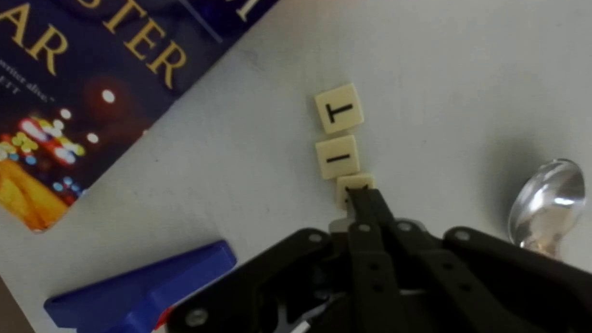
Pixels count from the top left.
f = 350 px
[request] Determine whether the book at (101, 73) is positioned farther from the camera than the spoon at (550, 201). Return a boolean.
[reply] False
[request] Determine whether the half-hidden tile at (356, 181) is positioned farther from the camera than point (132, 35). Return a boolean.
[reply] True
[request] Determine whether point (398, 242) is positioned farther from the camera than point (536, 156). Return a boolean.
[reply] False
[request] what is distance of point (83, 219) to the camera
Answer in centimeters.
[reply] Estimated at 17.2 cm.
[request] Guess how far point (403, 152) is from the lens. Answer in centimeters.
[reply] Depth: 16.8 cm.
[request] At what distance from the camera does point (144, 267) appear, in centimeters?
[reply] The camera is 18.1 cm from point (144, 267).
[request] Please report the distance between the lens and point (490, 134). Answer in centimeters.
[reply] I'd say 16.8 cm.
